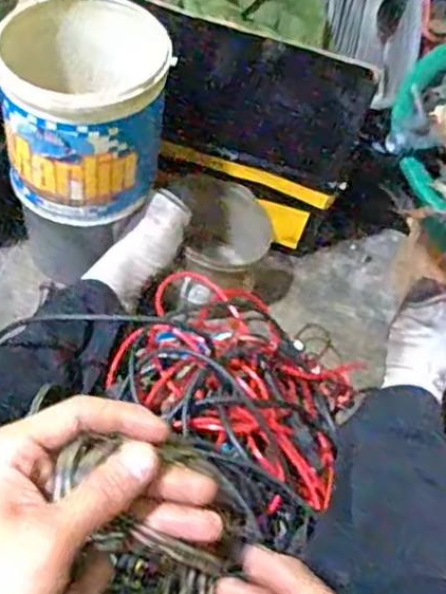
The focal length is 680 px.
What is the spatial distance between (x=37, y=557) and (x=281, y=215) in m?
0.699

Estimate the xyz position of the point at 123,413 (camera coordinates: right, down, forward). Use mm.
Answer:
(-46, 53, 310)

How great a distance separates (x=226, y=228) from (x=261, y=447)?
1.002 ft

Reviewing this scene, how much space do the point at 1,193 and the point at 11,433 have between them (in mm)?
648

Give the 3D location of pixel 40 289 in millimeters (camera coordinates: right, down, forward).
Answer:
(-251, -11, 905)

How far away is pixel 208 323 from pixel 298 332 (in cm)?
15.5

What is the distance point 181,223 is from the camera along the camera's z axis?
30.60 inches

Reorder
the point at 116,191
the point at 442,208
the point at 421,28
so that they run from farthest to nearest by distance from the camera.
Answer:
1. the point at 421,28
2. the point at 116,191
3. the point at 442,208

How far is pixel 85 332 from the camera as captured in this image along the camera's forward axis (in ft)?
2.398

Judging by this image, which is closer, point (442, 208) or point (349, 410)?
point (442, 208)

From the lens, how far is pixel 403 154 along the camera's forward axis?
2.193 feet

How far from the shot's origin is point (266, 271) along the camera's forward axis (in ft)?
3.174

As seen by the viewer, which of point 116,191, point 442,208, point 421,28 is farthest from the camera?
point 421,28

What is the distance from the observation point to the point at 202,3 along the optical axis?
0.797 meters

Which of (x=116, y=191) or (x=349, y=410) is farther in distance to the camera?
(x=349, y=410)

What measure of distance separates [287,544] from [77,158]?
17.15 inches

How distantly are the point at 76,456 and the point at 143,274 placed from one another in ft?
1.621

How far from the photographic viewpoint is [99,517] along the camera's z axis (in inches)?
11.17

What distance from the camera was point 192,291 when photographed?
865 millimetres

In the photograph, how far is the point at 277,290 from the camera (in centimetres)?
96.2

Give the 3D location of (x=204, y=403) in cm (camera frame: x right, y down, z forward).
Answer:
(-2.1, 10.8, 70.4)

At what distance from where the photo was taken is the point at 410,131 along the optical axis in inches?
26.02
